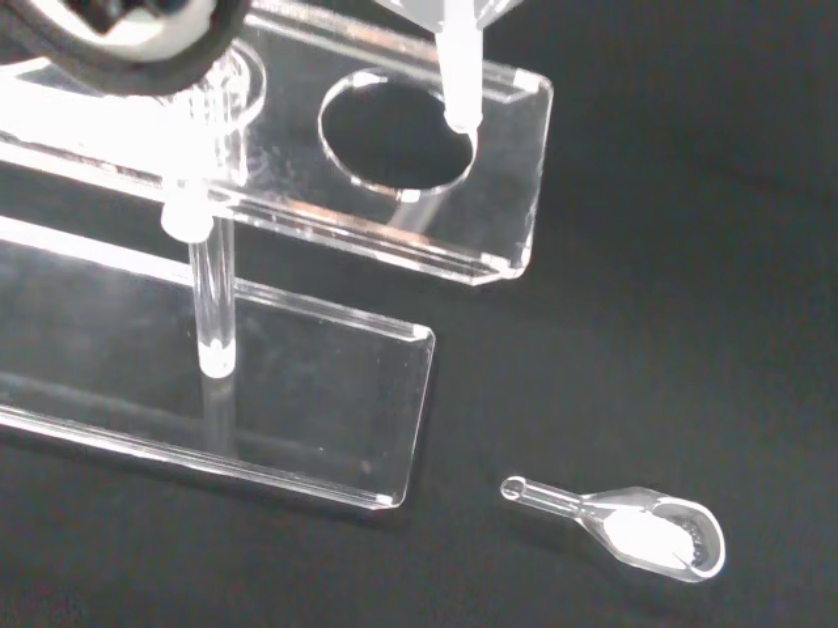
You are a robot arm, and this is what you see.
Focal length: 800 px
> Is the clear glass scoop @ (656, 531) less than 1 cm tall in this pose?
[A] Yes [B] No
B
